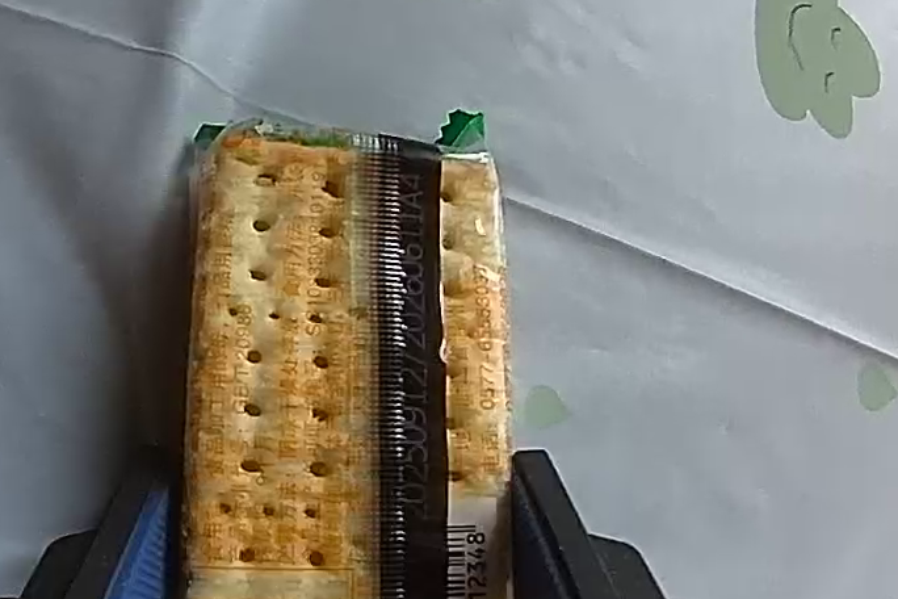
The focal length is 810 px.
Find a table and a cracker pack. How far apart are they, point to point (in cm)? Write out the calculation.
Table: at (752, 255), depth ≈ 15.6 cm
Cracker pack: at (347, 426), depth ≈ 10.8 cm
Offset in the image plane ≈ 8.9 cm
Depth offset = 15.6 - 10.8 = 4.8 cm
Distance = √(offset in the image plane² + depth offset²) = √(8.9² + 4.8²) = 10.1 cm
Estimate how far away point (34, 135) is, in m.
0.134
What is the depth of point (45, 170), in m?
0.132
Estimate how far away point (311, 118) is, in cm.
14.6
